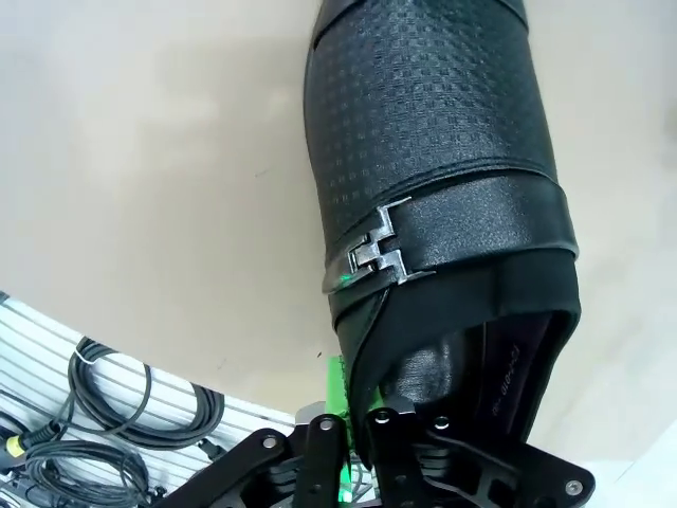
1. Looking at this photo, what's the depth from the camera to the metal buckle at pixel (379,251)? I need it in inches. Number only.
4.0
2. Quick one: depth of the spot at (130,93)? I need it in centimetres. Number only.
13.7
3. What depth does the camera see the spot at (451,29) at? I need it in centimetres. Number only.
9.9
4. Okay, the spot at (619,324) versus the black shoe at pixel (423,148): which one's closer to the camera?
black shoe at pixel (423,148)
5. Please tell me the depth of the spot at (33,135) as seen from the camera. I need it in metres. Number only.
0.137
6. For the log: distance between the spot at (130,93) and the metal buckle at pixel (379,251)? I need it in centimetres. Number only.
12.7
